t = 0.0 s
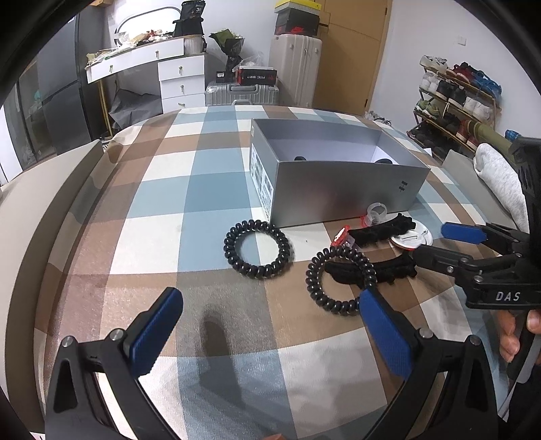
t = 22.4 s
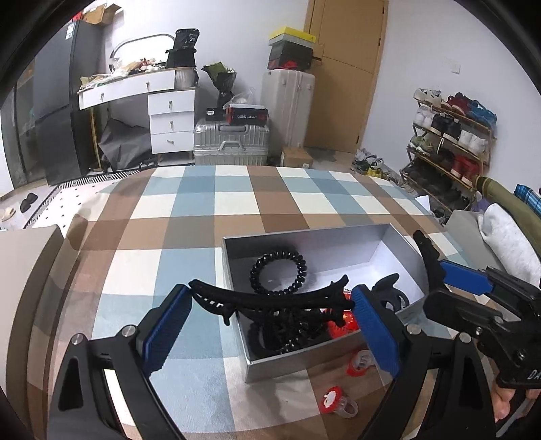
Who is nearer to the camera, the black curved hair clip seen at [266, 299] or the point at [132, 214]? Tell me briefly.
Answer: Should be the black curved hair clip seen at [266, 299].
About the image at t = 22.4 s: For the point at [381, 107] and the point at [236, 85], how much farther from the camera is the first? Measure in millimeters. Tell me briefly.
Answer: The point at [381, 107] is farther by 244 mm.
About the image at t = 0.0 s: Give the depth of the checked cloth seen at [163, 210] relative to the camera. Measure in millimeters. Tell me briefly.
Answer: Approximately 181 mm.
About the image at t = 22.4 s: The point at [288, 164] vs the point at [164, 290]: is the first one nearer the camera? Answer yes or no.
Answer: no
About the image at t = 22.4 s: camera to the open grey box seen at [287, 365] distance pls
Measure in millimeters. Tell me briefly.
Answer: Depth: 107 mm.
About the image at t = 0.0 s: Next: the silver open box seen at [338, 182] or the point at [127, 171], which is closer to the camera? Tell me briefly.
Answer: It looks like the silver open box seen at [338, 182] is nearer.
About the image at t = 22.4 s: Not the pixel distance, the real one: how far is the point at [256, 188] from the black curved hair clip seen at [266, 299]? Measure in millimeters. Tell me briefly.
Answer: Close to 271 mm.
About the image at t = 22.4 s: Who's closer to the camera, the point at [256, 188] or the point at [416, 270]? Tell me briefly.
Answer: I'd say the point at [416, 270].
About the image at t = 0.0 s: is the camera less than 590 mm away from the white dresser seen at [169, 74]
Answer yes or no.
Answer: no
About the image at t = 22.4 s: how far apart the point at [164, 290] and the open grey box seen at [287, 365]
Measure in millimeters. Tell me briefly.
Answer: Around 135 mm.
